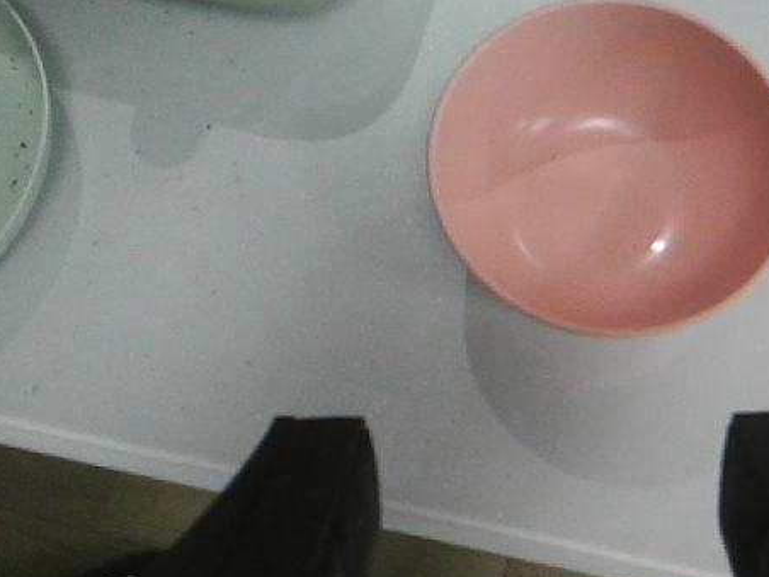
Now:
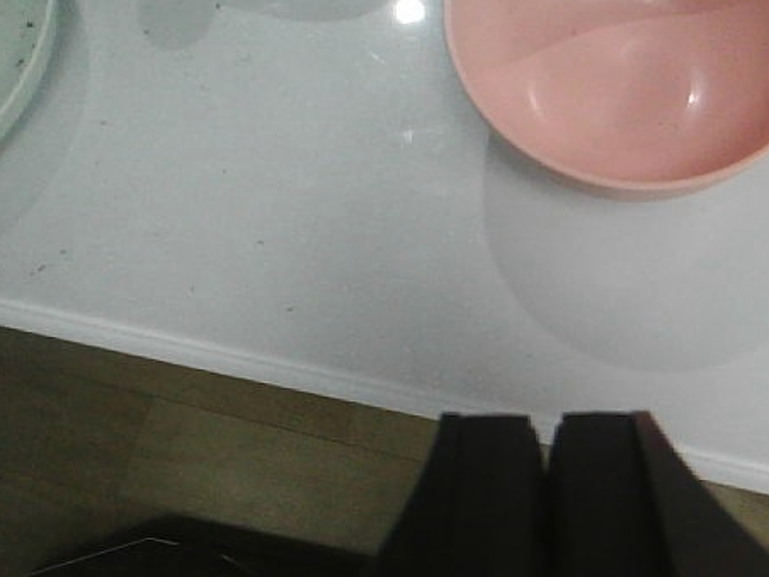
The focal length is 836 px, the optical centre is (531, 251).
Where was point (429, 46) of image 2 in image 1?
[413, 167]
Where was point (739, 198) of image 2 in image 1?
[706, 320]
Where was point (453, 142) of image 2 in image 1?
[435, 262]
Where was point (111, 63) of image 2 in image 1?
[104, 183]
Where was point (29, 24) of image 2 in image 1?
[23, 145]
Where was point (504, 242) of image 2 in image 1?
[483, 363]
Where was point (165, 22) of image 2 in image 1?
[158, 142]
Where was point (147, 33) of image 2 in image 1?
[139, 152]
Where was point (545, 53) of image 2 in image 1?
[524, 179]
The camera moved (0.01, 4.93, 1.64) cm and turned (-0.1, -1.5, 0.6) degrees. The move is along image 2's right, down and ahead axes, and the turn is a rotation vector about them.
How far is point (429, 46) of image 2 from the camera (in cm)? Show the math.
Match in image 1: (413, 167)
Lens distortion: small
With the camera's turn undone = (413, 167) rotated by (0.1, 1.5, -0.6) degrees = (434, 167)
Shift in y = 167 − 46 = 121 px
Pixels from centre = 167 − 251 = -84 px
Depth = (focal length × move down − pixels from centre × move ahead) / shift = (836 × 4.93 − (-84) × 1.64) / 121 = (4121.48 − (-137.76)) / 121 = 4259.24 / 121 = 35.2 cm
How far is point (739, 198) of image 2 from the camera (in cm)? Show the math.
Match in image 1: (706, 320)
Lens distortion: small
With the camera's turn undone = (706, 320) rotated by (0.1, 1.5, -0.6) degrees = (730, 317)
Shift in y = 317 − 198 = 119 px
Pixels from centre = 317 − 251 = 66 px
Depth = (focal length × move down − pixels from centre × move ahead) / shift = (836 × 4.93 − 66 × 1.64) / 119 = (4121.48 − 108.24) / 119 = 4013.24 / 119 = 33.7 cm
